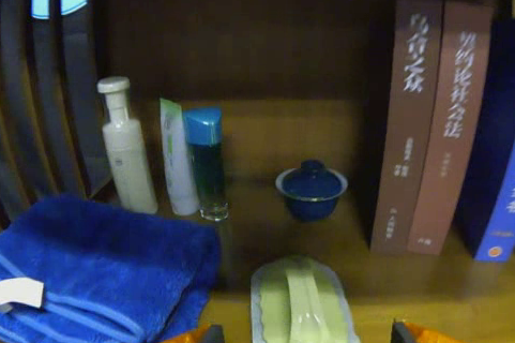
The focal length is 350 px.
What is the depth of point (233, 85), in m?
0.413
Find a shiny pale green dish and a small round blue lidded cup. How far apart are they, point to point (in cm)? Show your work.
Shiny pale green dish: at (303, 315), depth ≈ 20.9 cm
Small round blue lidded cup: at (312, 190), depth ≈ 35.6 cm
Offset across the image ≈ 9.1 cm
Depth offset = 35.6 - 20.9 = 14.7 cm
Total distance = √(offset across the image² + depth offset²) = √(9.1² + 14.7²) = 17.3 cm
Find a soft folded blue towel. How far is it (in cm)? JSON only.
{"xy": [97, 279], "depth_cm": 21.1}
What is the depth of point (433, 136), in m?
0.270
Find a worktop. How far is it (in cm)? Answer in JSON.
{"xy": [472, 307], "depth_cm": 26.6}
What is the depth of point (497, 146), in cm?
28.4
